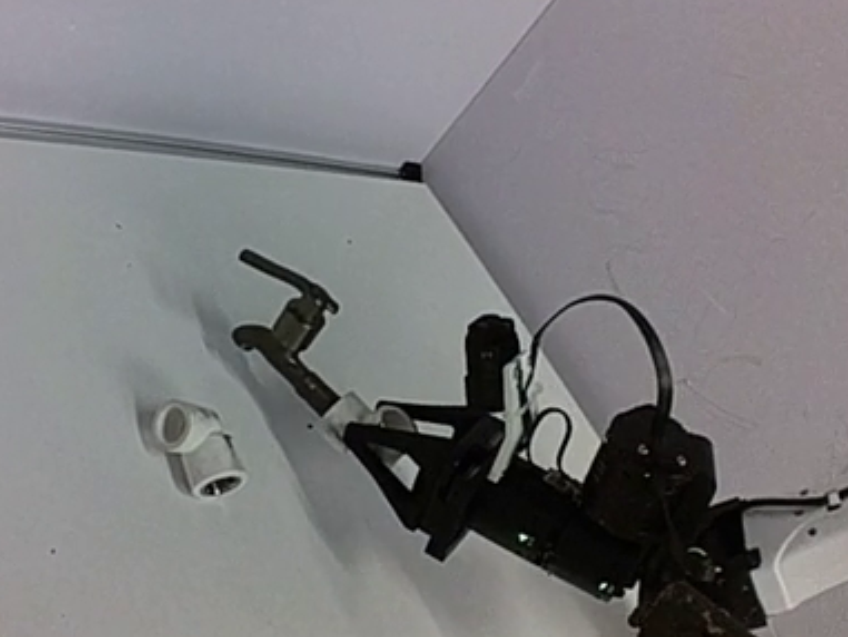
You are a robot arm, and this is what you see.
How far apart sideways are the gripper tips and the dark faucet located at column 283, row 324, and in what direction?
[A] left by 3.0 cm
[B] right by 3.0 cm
[A]
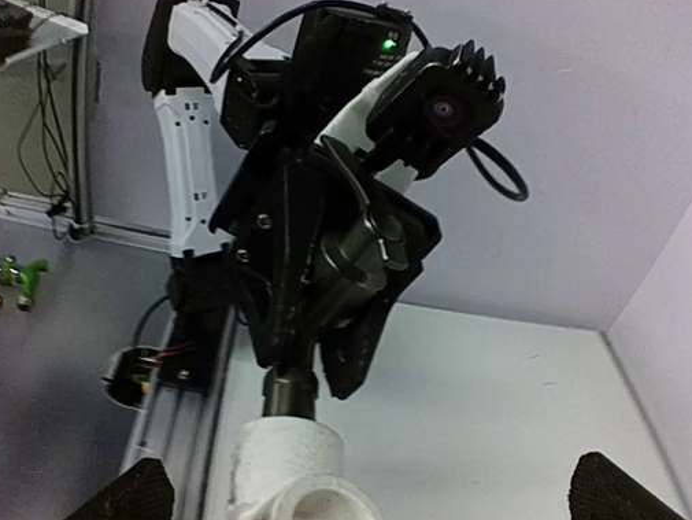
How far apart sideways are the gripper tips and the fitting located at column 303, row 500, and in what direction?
left by 1.9 cm
